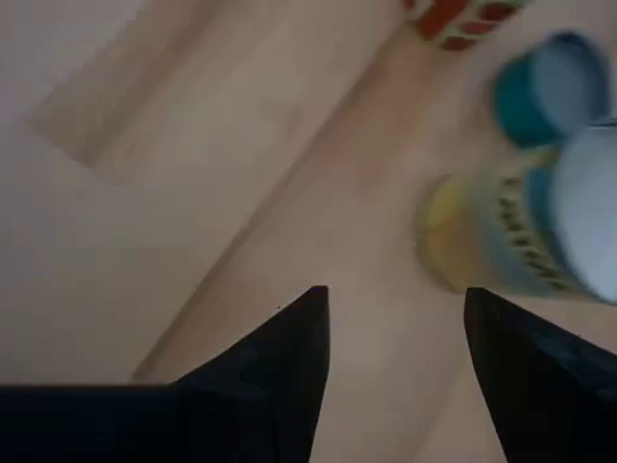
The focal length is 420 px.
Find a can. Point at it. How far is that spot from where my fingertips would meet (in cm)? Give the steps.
Where the fingertips would meet: pixel (403, 308), depth ≈ 11.0 cm
Can: pixel (558, 225), depth ≈ 13.9 cm
Forward = object depth - fingertip depth = 13.9 - 11.0 = 2.9 cm
Right of the fingertips ≈ 5.5 cm
Down from the fingertips ≈ -2.2 cm
Total distance = √(forward² + right² + down²) = √(2.9² + 5.5² + (-2.2)²) = 6.6 cm
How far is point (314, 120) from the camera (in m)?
0.210
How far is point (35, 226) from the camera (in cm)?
16.3
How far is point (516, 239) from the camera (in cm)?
15.8
